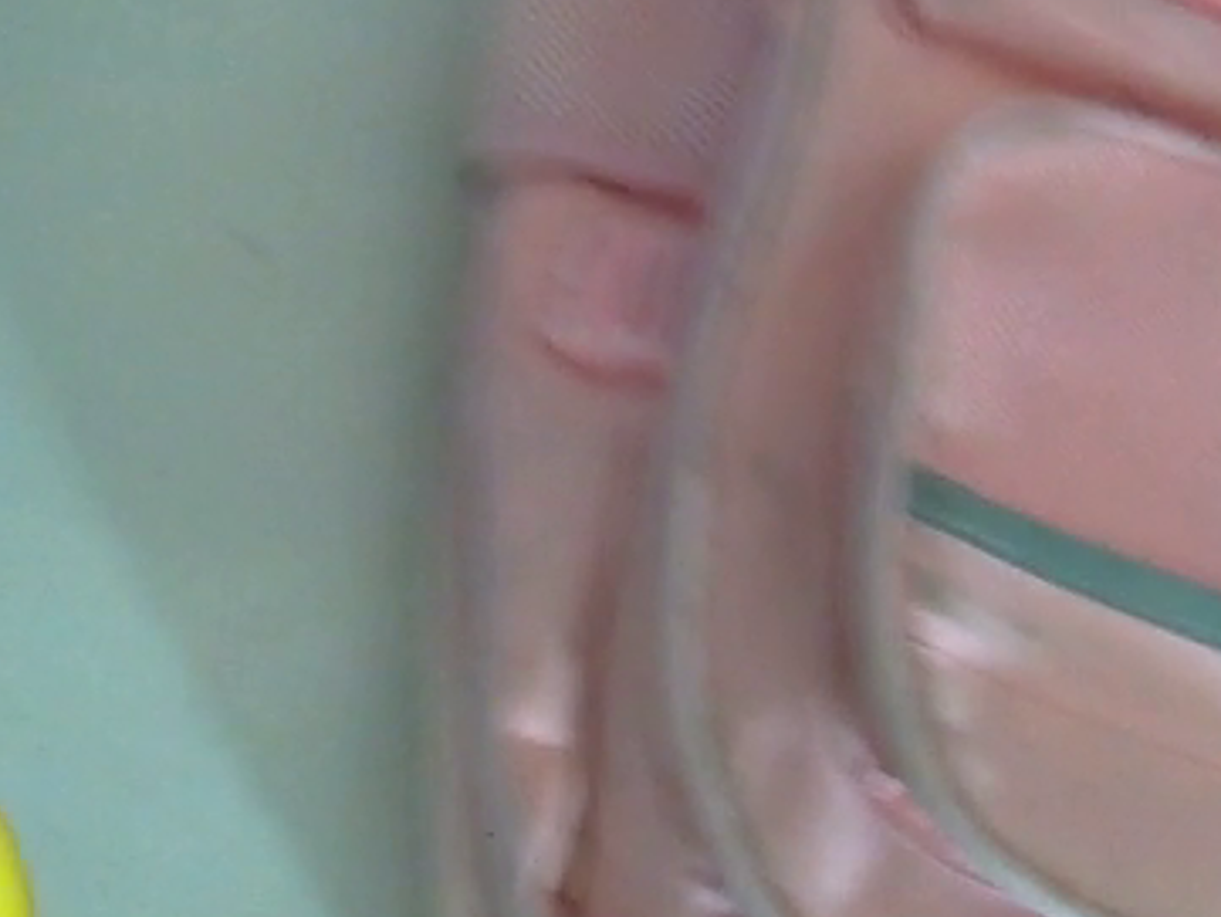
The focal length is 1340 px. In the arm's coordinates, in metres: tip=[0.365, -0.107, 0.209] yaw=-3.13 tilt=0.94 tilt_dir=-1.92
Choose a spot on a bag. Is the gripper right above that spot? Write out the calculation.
Bag: at (1111, 441)
Going straight down, the gripper lands at: (261, 913)
Offset right in the image ~ 0.120 m
Offset up in the image ~ 0.076 m
Image right, in the arm's axes = (cos(yaw), sin(yaw)) = (cos(-3.13), sin(-3.13)) = (-1.000, -0.012)
Image up, in the arm's axes = (-sin(yaw), cos(yaw)) = (0.012, -1.000)
Move = offset right * image right + offset up * image up = 0.120 * (-1.000, -0.012) + 0.076 * (0.012, -1.000) = (-0.119, -0.077) m
Target = tip + move = (0.365, -0.107) + (-0.119, -0.077) = (0.246, -0.184) m
Length of the move = sqrt((-0.119)**2 + (-0.077)**2) = 0.142 m
Lined up (within 0.02 m)? 0.142 >= 0.02, so no
